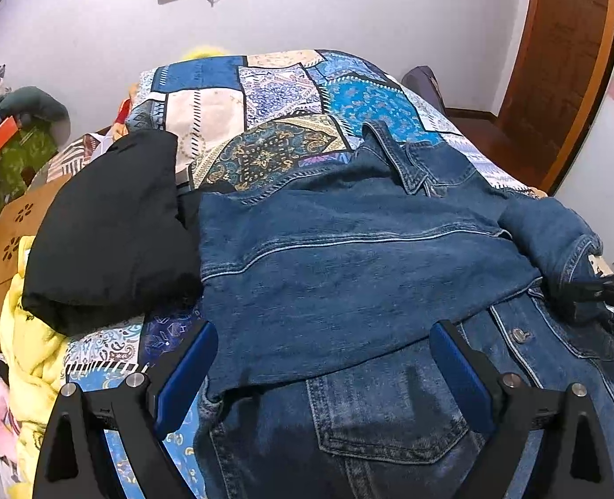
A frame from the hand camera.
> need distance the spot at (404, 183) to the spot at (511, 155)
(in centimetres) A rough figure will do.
It's about 178 cm.
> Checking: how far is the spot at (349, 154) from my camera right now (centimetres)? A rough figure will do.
33 cm or so.
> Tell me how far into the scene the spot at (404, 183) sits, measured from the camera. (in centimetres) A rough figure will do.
29 cm, roughly.
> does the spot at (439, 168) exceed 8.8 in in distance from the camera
yes
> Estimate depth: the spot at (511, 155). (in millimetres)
Roughly 1388 mm from the viewpoint.
